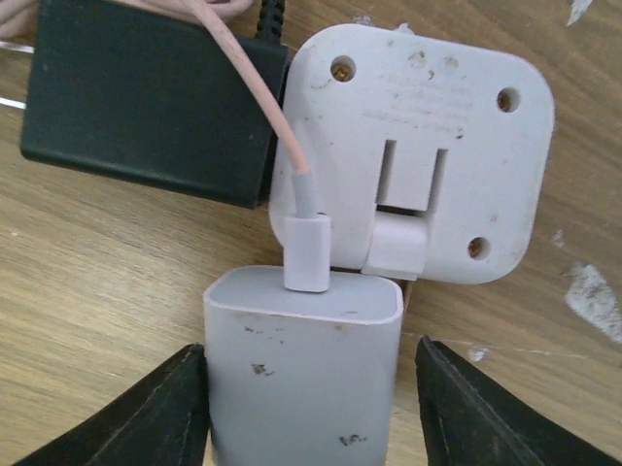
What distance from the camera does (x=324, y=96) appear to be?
0.086 m

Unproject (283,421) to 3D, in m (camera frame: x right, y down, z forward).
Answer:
(-0.006, 0.040, 0.082)

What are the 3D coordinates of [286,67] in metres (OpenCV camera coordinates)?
(-0.006, -0.037, 0.085)

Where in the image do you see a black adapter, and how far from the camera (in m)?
[145, 97], 0.078 m

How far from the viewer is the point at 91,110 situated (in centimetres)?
7.7

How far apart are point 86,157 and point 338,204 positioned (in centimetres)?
5.5

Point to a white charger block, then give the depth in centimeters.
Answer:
[301, 374], 7.9 centimeters

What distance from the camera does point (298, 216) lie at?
8.5cm

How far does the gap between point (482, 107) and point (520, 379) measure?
0.082 m

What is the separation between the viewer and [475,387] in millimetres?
70

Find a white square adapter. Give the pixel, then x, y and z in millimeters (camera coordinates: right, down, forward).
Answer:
(428,146), at (27, -21, 89)

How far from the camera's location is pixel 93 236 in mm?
102

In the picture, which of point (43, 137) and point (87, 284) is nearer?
point (43, 137)

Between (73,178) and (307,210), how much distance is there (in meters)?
0.065

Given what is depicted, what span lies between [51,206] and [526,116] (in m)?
0.123

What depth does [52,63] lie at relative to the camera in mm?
74

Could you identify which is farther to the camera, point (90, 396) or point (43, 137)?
point (90, 396)

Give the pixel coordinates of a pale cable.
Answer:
[309, 248]

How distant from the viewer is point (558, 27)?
0.104 metres

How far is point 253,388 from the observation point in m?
0.081
